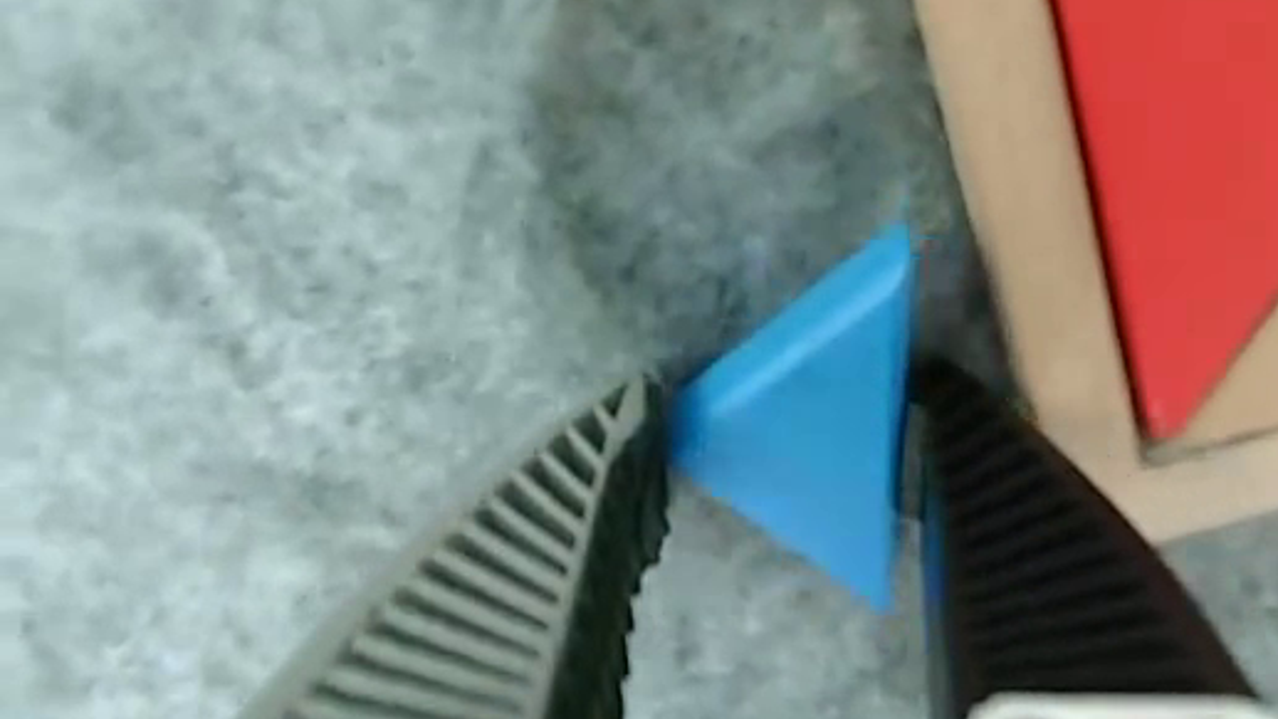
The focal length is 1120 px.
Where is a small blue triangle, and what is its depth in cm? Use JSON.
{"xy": [804, 411], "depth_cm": 11.4}
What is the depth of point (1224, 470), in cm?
12.2
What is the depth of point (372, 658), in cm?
8.6
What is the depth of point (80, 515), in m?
0.137
